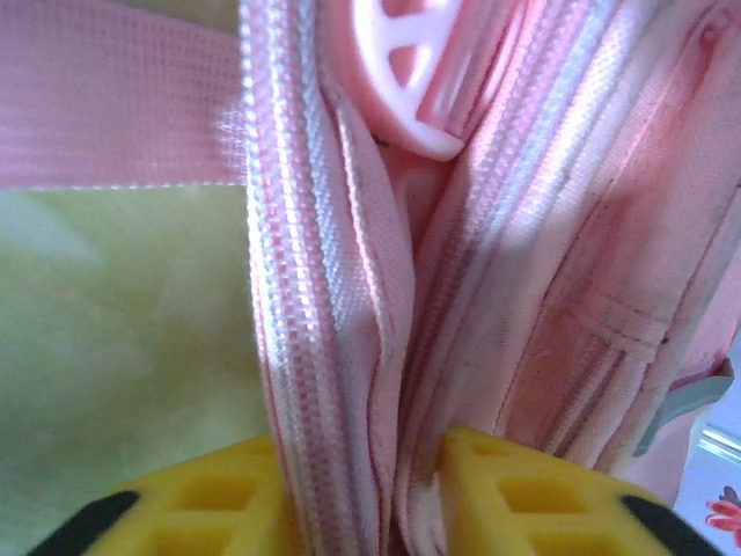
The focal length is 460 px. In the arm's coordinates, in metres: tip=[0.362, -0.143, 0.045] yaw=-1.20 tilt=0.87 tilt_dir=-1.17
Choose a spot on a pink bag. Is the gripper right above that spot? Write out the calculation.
Pink bag: at (528, 286)
Going straight down, the gripper lands at: (375, 419)
Offset right in the image ≈ 0.027 m
Offset up in the image ≈ 0.026 m
Image right, in the arm's axes = (cos(yaw), sin(yaw)) = (cos(-1.20), sin(-1.20)) = (0.362, -0.932)
Image up, in the arm's axes = (-sin(yaw), cos(yaw)) = (0.932, 0.362)
Move = offset right × image right + offset up × image up = 0.027 × (0.362, -0.932) + 0.026 × (0.932, 0.362) = (0.034, -0.016) m
Goal = tip + move = (0.362, -0.143) + (0.034, -0.016) = (0.396, -0.159) m
Distance to move = √(0.034² + (-0.016)²) = 0.038 m
Lined up (within 0.02 m)? 0.038 ≥ 0.02, so no
